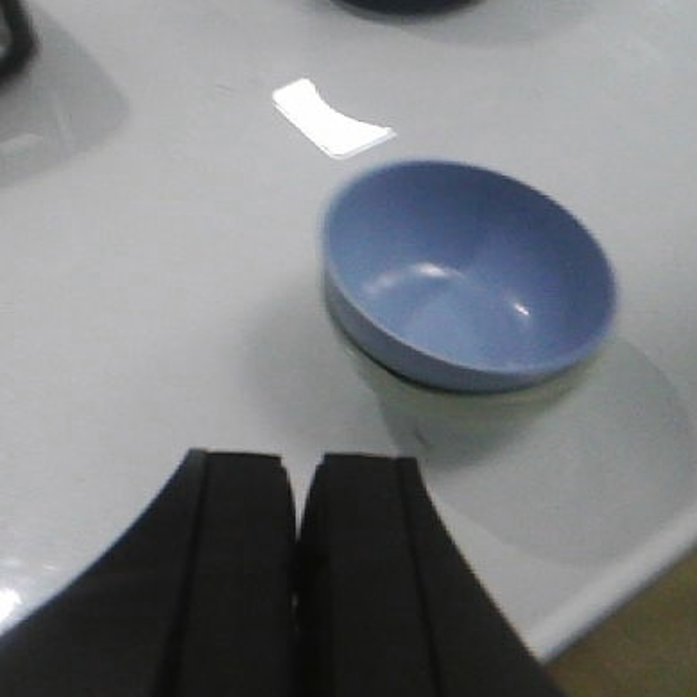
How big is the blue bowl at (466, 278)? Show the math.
Physical size ~ 12.9 cm
Opposite edges: (325, 276), (613, 276)
Size in the image = 613 - 325 = 288 px
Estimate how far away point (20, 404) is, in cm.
44.1
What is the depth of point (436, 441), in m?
0.412
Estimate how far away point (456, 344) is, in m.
0.432
